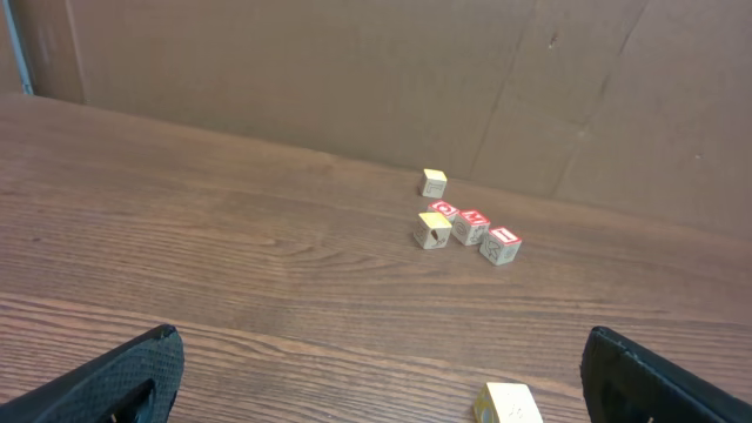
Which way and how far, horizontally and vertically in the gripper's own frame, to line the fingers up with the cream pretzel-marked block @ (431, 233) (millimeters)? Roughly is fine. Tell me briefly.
Shift 59 millimetres right and 133 millimetres down.
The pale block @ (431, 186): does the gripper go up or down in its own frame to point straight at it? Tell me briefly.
Move the gripper down.
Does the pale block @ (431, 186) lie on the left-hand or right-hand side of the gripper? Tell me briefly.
Confirmed: right.
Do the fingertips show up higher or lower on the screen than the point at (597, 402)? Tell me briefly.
In the image, the fingertips appear higher than the point at (597, 402).
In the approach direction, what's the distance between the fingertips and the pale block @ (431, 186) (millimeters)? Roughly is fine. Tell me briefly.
Looks like 423 millimetres.
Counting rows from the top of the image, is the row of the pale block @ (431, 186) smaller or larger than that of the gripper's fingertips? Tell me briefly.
The row number is smaller for the pale block @ (431, 186).
